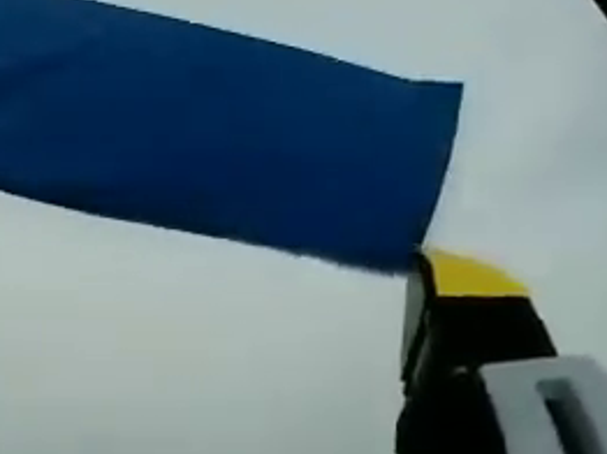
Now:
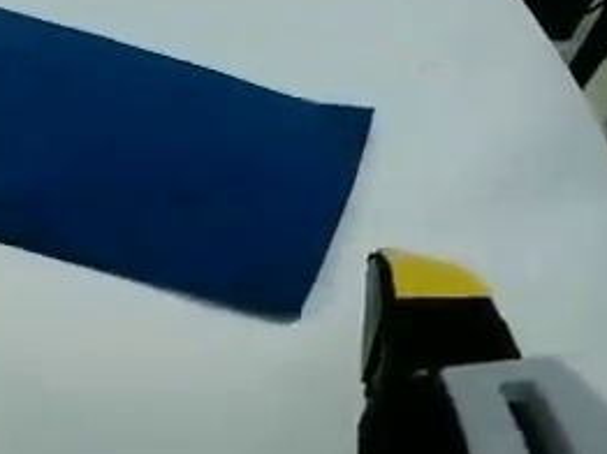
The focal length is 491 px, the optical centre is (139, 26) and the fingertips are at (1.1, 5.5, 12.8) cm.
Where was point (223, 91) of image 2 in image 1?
[320, 71]
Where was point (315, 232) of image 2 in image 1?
[419, 197]
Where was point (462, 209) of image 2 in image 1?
[527, 185]
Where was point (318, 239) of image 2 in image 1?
[422, 203]
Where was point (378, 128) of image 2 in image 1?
[468, 101]
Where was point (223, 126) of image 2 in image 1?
[325, 102]
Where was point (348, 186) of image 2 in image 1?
[447, 154]
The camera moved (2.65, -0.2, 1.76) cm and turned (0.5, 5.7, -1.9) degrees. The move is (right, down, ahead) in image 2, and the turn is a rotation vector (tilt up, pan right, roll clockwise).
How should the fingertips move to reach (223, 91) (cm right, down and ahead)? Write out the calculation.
Match in image 1: (320, 71)
Lens distortion: too large to triangulate
Estimated depth ≈ 21.0 cm
Right of the camera = (x - centre x) · depth / focal length = (223 - 139) · 21.0 / 491 = 3.6 cm
Down from the camera = (y - centre y) · depth / focal length = (91 - 26) · 21.0 / 491 = 2.8 cm
Offset = (right, down, depth) - fingertips = (3.6, 2.8, 21.0) - (1.1, 5.5, 12.8) = (2.5, -2.7, 8.2) cm
Between the fingers? no
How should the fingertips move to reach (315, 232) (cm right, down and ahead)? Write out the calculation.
Match in image 1: (419, 197)
Lens distortion: too large to triangulate
Estimated depth ≈ 15.8 cm
Right of the camera ≈ 6.3 cm
Down from the camera ≈ 7.5 cm
Offset = (right, down, depth) - fingertips = (6.3, 7.5, 15.8) - (1.1, 5.5, 12.8) = (5.2, 2.0, 3.0) cm
Between the fingers? no
